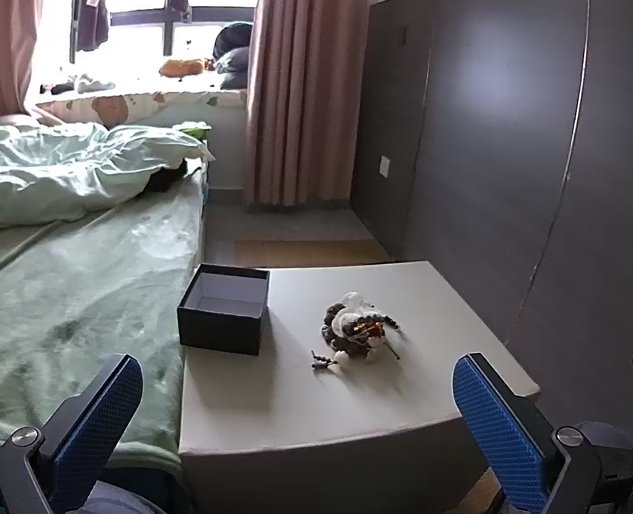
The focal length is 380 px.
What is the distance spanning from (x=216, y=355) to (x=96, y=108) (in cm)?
181.4

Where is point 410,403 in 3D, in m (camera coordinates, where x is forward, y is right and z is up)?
(0.400, 0.109, -0.168)

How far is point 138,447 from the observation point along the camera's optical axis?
304 millimetres

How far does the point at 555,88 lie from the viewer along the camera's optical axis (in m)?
0.698

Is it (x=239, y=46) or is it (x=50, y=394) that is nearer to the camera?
(x=50, y=394)

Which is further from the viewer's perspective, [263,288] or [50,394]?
[263,288]

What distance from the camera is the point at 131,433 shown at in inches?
12.47

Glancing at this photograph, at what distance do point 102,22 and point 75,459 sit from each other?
254.1cm

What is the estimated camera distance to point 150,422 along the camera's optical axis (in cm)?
33.8

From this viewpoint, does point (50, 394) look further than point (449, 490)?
No

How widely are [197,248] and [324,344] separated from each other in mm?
392

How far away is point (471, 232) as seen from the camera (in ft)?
3.592

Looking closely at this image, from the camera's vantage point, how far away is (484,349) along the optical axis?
1.601 ft

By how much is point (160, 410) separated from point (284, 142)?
65.04 inches

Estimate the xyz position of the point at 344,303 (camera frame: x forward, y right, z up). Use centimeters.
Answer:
(52.3, 4.0, -6.5)

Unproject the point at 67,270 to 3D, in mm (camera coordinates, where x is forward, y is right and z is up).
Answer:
(553, -434, -26)

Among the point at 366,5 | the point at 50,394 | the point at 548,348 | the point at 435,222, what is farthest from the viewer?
the point at 366,5

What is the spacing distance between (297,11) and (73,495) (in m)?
1.901

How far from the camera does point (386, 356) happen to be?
18.72 inches

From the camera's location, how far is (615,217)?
582 mm

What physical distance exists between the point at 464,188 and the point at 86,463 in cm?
120.2

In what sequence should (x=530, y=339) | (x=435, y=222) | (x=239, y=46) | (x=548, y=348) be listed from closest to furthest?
(x=548, y=348), (x=530, y=339), (x=435, y=222), (x=239, y=46)

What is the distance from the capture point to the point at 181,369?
41.9 cm
